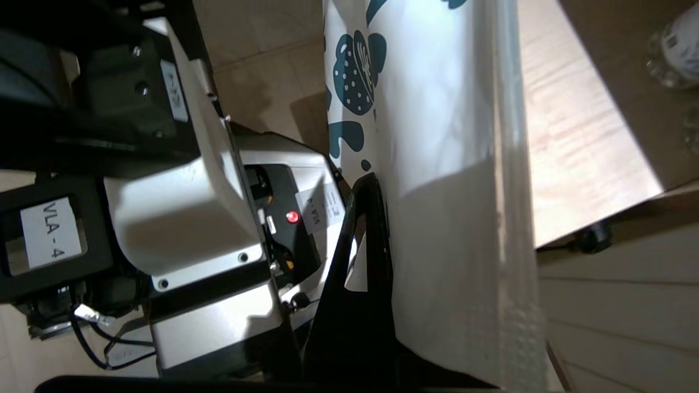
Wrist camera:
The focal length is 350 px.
<question>i need the depth for point (x=250, y=251)
[centimetres]</question>
<answer>approximately 43.5 cm</answer>
<question>Depth reading at point (x=540, y=221)? [centimetres]</question>
<answer>approximately 31.9 cm</answer>
<question>What depth would a depth sensor at the camera report for point (x=660, y=164)? [centimetres]</question>
<answer>approximately 34.2 cm</answer>
<question>Which has the lower depth value, point (x=278, y=108) or point (x=44, y=229)?</question>
<answer>point (x=44, y=229)</answer>
<question>Is point (x=185, y=372) less than 20 cm out from the lens?</question>
<answer>no</answer>
<question>What's the distance to point (x=600, y=236) from the camera position? [centimetres]</question>
<answer>approximately 35.5 cm</answer>
<question>What distance is there between point (x=250, y=251) and point (x=540, y=221)? [centimetres]</question>
<answer>approximately 32.2 cm</answer>
